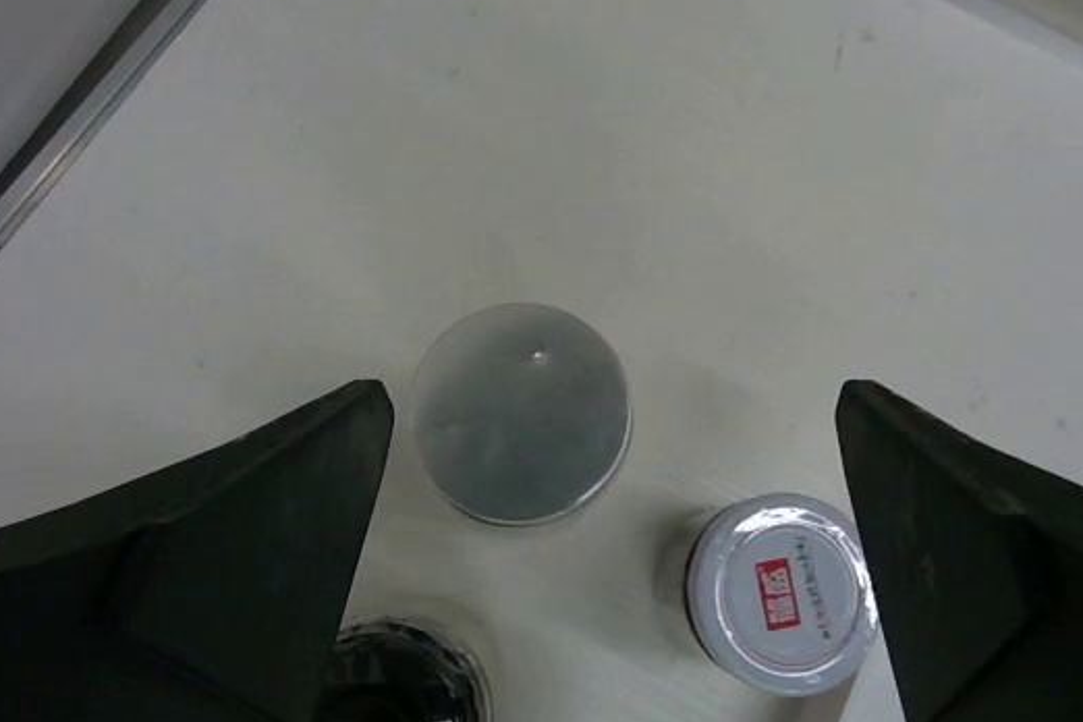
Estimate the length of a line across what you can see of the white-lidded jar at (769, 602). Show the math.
Physical span: about 6.0 cm
Edge pixels: (740, 502), (797, 695)
Span in pixels = sqrt((797 - 740)^2 + (695 - 502)^2) = 201 px
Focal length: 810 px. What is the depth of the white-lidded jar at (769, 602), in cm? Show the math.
Depth = focal length * physical span / span in pixels = 810 * 6.0 / 201 = 24.2 cm
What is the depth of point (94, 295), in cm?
34.8
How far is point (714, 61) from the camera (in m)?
0.418
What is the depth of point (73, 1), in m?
0.409
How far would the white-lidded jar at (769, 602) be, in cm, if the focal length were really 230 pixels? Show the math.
Depth = focal length * physical span / span in pixels = 230 * 6.0 / 201 = 6.9 cm
